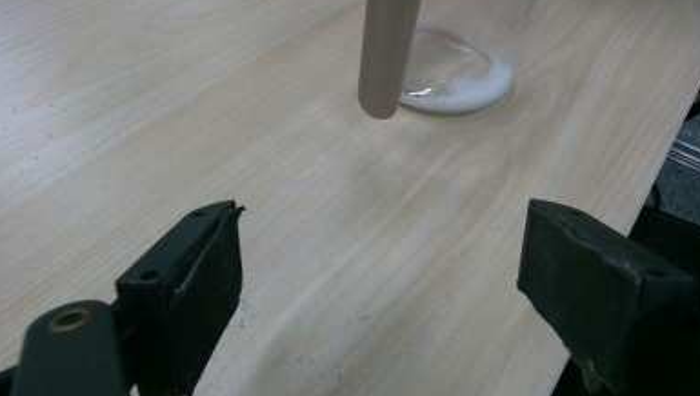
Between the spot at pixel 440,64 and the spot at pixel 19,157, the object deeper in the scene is the spot at pixel 440,64.
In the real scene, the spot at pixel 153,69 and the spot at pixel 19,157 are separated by 0.071 m, point to point.
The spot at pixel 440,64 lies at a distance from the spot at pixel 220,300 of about 0.176 m.
